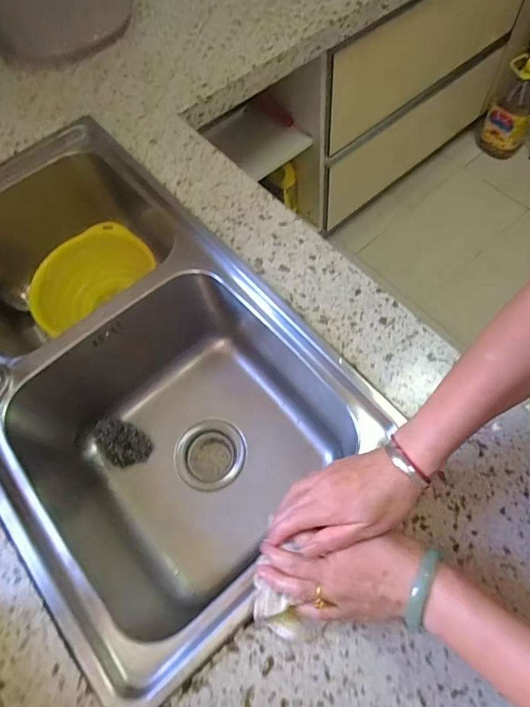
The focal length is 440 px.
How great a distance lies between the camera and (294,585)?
1.319ft

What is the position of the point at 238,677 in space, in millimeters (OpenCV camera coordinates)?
(-23, 300, 419)

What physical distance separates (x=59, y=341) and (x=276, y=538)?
38.6cm

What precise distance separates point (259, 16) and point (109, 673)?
3.379ft

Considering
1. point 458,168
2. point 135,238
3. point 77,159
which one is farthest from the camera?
point 458,168

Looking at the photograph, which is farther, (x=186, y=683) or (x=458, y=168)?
(x=458, y=168)

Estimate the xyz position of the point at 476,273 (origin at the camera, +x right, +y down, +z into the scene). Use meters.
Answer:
(0.730, -0.277, 1.446)

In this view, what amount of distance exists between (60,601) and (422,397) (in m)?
0.439

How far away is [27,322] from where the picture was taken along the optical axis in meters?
0.797

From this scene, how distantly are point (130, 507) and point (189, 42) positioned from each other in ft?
2.673

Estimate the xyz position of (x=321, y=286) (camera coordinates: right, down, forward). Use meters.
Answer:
(0.077, -0.090, 0.572)

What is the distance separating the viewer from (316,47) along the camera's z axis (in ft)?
2.686

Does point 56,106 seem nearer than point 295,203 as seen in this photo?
Yes

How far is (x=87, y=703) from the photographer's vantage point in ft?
1.390

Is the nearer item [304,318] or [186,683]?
[186,683]

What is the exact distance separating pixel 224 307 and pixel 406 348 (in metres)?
0.324

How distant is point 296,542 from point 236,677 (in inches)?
5.21

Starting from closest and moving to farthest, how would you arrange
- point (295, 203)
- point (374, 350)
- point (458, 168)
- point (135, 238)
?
point (374, 350) → point (135, 238) → point (295, 203) → point (458, 168)

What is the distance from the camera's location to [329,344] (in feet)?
1.763

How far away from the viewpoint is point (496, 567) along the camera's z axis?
1.400 ft

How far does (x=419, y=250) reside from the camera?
148.4cm

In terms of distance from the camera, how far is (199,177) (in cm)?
67.0

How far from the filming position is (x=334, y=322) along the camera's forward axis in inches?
21.62
